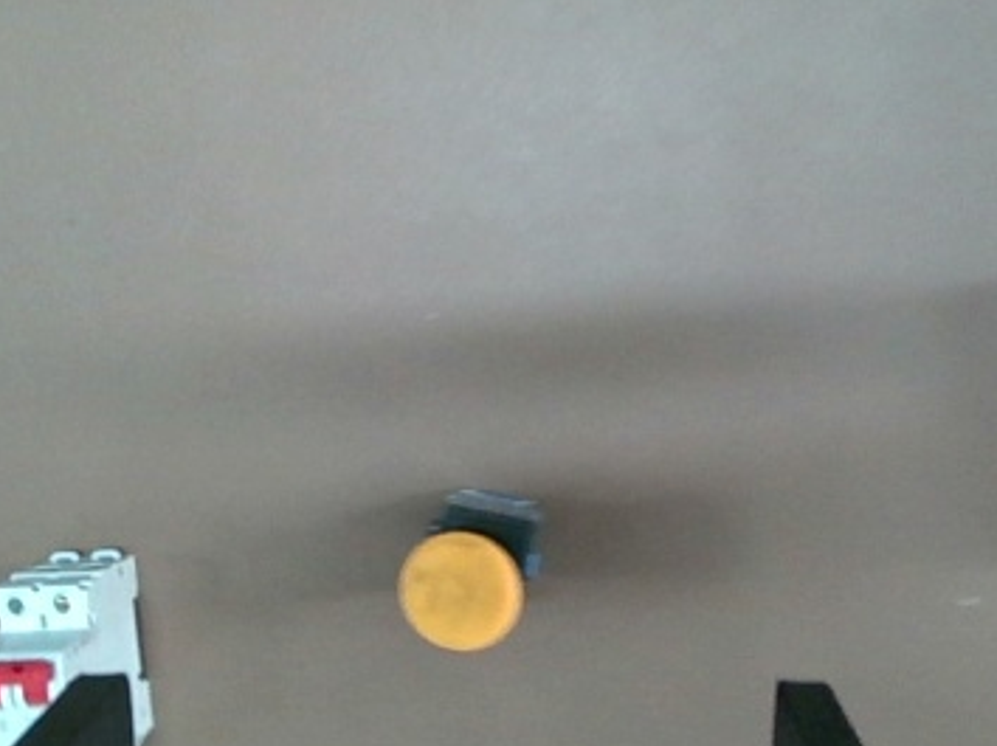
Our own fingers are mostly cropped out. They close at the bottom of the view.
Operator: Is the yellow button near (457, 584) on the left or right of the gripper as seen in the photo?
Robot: left
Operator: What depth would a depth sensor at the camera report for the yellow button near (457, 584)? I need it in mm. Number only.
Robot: 347
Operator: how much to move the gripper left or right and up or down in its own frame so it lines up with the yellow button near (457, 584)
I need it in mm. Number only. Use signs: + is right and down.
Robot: (-13, 47)
